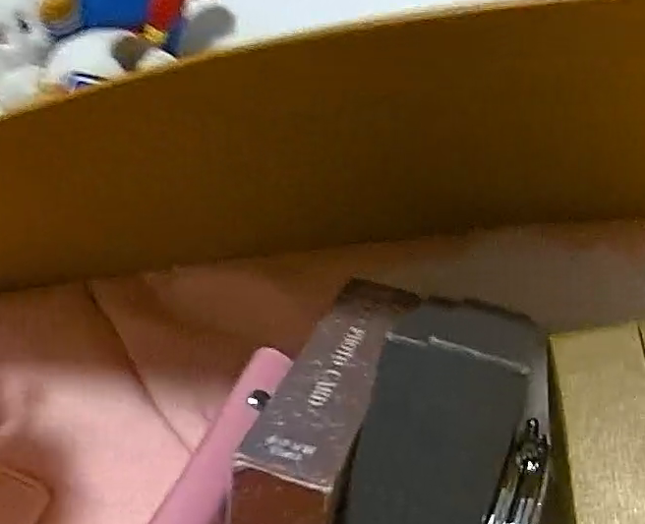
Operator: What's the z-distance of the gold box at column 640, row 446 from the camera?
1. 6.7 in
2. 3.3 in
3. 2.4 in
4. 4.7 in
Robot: 1.
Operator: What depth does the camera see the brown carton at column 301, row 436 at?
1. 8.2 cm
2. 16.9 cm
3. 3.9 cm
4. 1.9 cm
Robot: 2.
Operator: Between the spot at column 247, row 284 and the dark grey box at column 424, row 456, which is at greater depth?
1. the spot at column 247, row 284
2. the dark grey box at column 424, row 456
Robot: 1.
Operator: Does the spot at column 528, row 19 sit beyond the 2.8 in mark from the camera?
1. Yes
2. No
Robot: 1.
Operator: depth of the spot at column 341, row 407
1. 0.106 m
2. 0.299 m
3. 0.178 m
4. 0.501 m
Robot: 3.
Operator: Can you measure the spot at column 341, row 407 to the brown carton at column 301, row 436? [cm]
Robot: 1.5 cm
